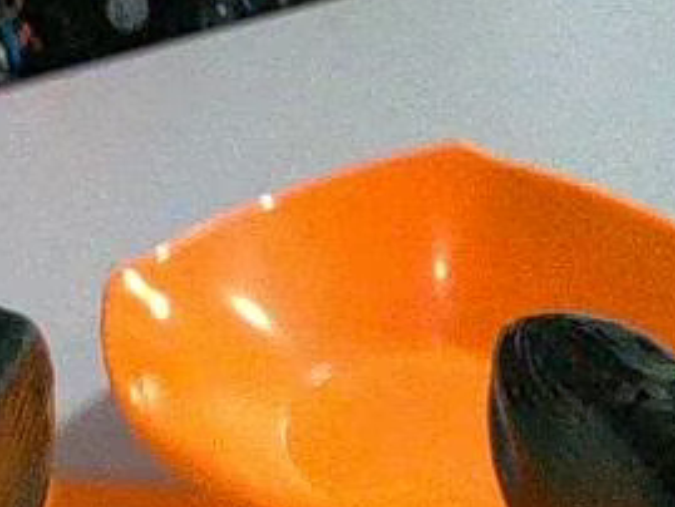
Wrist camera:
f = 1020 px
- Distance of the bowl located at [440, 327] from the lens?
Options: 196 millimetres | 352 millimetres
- 352 millimetres
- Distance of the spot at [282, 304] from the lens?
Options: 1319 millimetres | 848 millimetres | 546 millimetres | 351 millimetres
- 351 millimetres
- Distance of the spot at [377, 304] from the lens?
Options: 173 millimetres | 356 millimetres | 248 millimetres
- 356 millimetres
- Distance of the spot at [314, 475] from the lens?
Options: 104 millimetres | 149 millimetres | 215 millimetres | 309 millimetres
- 309 millimetres
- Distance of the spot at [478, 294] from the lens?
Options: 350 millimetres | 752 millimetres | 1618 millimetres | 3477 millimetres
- 350 millimetres
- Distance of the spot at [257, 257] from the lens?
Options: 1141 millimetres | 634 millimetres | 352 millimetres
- 352 millimetres
